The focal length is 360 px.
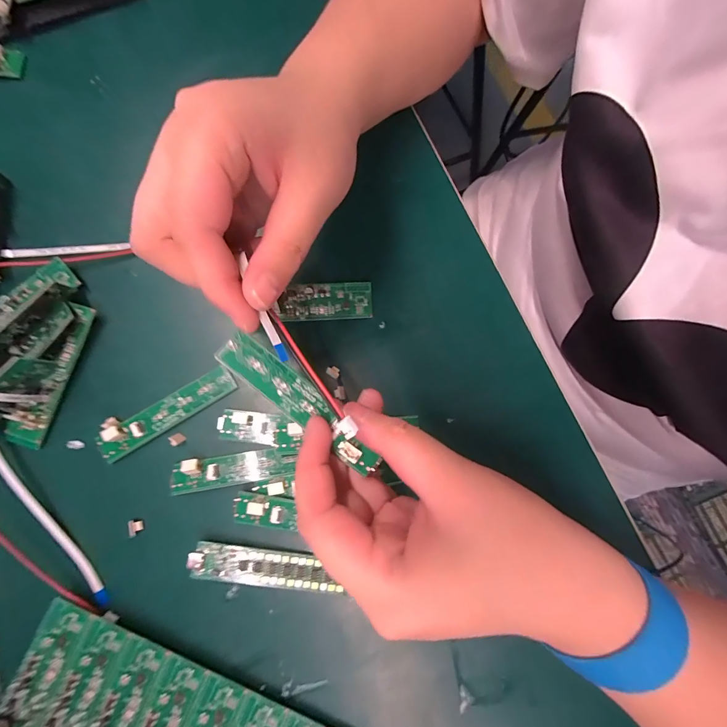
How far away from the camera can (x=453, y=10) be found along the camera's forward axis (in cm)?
21.8

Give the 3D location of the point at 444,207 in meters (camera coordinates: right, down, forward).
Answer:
(0.055, -0.107, 0.245)

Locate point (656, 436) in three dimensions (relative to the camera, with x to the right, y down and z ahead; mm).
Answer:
(210, 52, 254)

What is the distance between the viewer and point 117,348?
22.7 centimetres

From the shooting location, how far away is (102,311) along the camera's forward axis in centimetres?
22.8

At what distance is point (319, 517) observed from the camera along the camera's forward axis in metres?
0.12

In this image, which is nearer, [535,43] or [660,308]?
[660,308]

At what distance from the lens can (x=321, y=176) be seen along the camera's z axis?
0.460 ft

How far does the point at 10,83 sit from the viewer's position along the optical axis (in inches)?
10.16

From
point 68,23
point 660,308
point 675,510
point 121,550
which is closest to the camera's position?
point 660,308

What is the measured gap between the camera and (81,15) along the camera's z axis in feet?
0.88

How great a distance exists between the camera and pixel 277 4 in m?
0.28

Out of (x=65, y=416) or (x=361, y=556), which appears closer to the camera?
(x=361, y=556)

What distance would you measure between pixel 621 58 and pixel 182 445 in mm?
302

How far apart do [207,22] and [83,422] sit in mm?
309

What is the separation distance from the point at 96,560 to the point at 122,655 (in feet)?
0.17

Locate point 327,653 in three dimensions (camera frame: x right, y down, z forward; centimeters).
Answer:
(-1.9, 15.4, 18.9)

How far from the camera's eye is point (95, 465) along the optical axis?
0.684 ft

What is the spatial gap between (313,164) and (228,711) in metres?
0.26

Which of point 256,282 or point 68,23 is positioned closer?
point 256,282

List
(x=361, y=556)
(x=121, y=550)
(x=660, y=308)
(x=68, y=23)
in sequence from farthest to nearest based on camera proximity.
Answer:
(x=68, y=23) → (x=121, y=550) → (x=660, y=308) → (x=361, y=556)

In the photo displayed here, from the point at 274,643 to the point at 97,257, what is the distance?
25.6 centimetres

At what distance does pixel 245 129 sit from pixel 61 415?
0.661 ft
